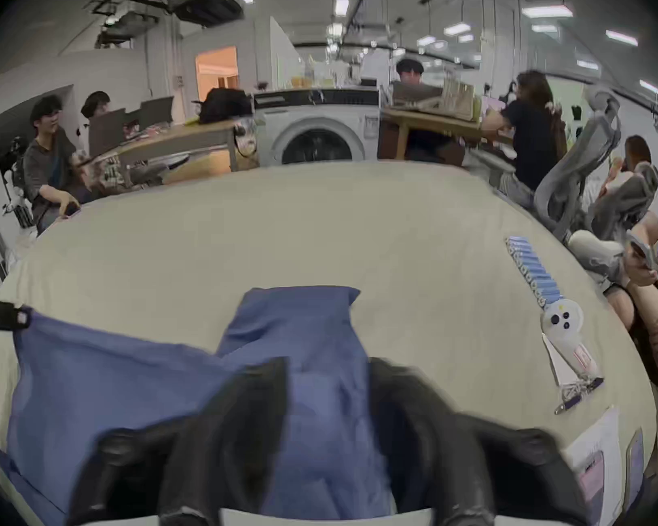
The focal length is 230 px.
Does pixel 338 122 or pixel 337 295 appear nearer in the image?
pixel 337 295

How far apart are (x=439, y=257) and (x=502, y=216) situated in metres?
0.282

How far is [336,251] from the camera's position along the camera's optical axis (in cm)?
35.4

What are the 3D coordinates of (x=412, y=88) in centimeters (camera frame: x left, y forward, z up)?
(-48.6, 102.5, 101.2)

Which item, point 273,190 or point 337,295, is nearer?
point 337,295

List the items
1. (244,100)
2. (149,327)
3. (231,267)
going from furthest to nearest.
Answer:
(244,100) → (231,267) → (149,327)

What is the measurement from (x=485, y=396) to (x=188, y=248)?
49.4 centimetres

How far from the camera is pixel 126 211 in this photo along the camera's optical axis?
0.542 meters

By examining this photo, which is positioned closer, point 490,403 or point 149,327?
point 490,403

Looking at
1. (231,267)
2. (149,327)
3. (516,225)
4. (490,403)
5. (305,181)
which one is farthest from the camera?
(305,181)

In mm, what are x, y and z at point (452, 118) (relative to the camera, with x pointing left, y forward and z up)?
(-586, 842, 679)

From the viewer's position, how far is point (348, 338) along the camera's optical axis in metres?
0.225

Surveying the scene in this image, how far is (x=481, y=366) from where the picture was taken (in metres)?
0.202

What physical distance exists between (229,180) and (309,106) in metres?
0.544

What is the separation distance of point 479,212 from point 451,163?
1.037 m

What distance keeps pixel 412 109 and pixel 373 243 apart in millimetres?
889

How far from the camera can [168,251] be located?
0.370m

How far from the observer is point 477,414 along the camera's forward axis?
16.5cm

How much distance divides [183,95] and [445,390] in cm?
676.0

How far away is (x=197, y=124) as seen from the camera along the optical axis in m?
0.790

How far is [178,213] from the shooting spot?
48.3cm

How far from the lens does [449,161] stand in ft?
4.066

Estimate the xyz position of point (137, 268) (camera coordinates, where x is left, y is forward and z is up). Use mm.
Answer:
(358, 334, -11)
